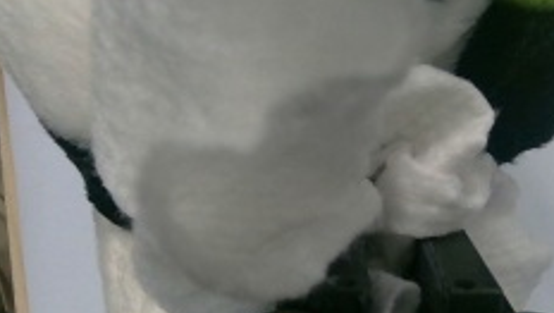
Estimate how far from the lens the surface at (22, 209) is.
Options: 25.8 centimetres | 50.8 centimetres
25.8 centimetres
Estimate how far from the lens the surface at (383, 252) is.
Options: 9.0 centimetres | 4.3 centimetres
9.0 centimetres
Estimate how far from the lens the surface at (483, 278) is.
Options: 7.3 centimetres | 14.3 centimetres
7.3 centimetres
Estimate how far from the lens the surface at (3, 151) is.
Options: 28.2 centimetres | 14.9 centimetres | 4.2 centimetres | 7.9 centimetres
28.2 centimetres
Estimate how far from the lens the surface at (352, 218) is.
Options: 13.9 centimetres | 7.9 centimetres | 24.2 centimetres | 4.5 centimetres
7.9 centimetres
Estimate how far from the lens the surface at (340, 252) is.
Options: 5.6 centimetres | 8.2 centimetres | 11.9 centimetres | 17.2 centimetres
8.2 centimetres
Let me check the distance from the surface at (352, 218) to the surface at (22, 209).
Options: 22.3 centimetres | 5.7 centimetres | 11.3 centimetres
22.3 centimetres
